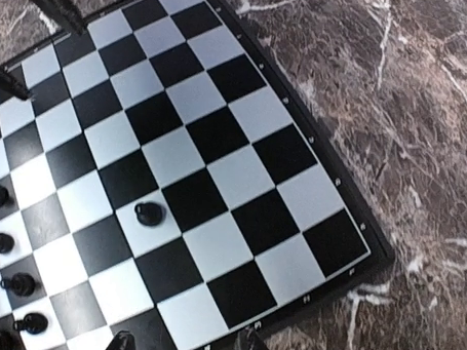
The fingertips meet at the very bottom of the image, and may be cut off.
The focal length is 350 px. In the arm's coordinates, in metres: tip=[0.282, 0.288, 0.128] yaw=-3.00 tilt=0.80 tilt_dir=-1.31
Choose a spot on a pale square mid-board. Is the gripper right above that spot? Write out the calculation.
Pale square mid-board: pixel (164, 232)
Spot straight below the gripper: (208, 318)
Offset right in the picture ≈ -0.026 m
Offset up in the picture ≈ 0.051 m
Picture right, in the arm's axes = (cos(yaw), sin(yaw)) = (cos(-3.00), sin(-3.00)) = (-0.990, -0.141)
Picture up, in the arm's axes = (-sin(yaw), cos(yaw)) = (0.141, -0.990)
Move = offset right × picture right + offset up × picture up = -0.026 × (-0.990, -0.141) + 0.051 × (0.141, -0.990) = (0.033, -0.047) m
Target = tip + move = (0.282, 0.288) + (0.033, -0.047) = (0.315, 0.241) m
Distance to move = √(0.033² + (-0.047)²) = 0.057 m
Lined up (within 0.02 m)? 0.057 ≥ 0.02, so no
